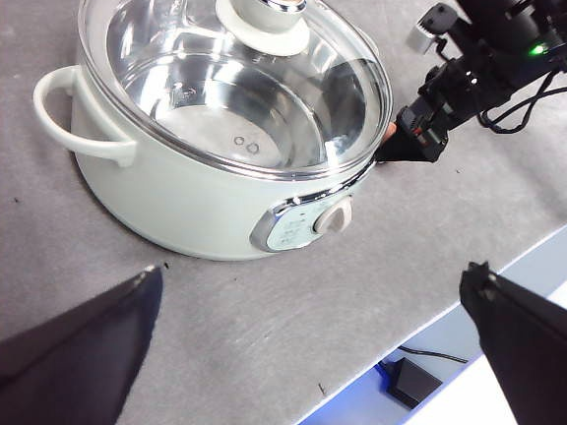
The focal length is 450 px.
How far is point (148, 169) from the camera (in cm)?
28.5
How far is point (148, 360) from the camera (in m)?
0.320
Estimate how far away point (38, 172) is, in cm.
36.8
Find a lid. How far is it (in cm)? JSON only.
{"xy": [239, 71], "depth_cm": 44.8}
